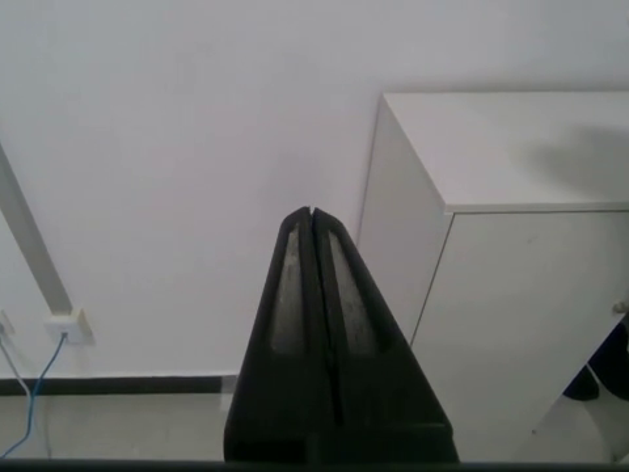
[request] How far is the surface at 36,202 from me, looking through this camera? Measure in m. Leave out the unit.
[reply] 0.602
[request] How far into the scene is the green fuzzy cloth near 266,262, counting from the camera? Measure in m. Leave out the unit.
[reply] Not in view.
